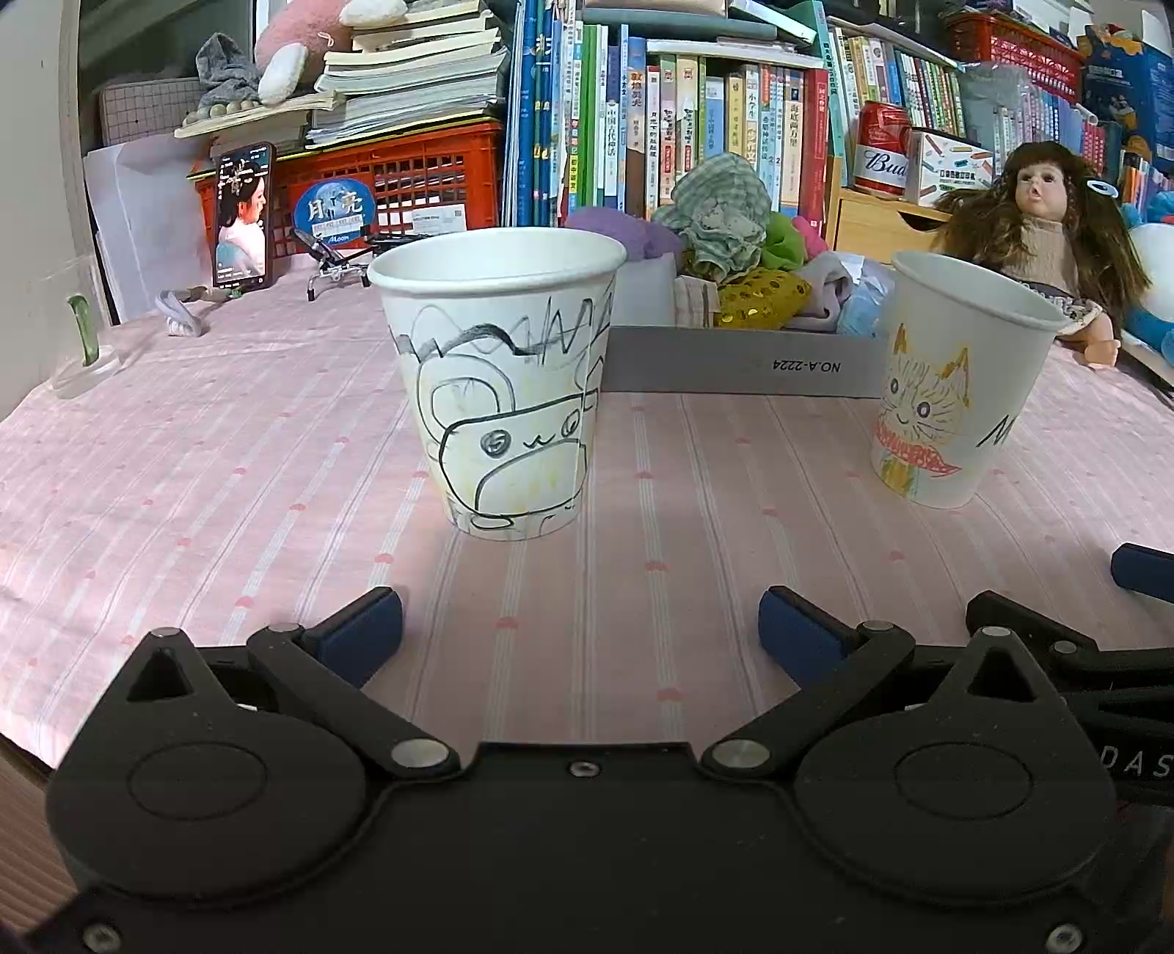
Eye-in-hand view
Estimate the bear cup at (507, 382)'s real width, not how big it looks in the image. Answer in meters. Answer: Roughly 0.060 meters.
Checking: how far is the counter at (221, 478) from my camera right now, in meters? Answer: Maybe 0.205 meters.
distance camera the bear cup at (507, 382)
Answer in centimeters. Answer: Estimated at 14.3 centimeters.
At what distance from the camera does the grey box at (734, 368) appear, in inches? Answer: The depth is 10.0 inches.
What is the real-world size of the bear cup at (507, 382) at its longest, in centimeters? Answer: Approximately 10.6 centimeters.
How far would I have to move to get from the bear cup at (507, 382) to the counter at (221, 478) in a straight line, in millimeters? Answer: Estimated: 156 millimeters.
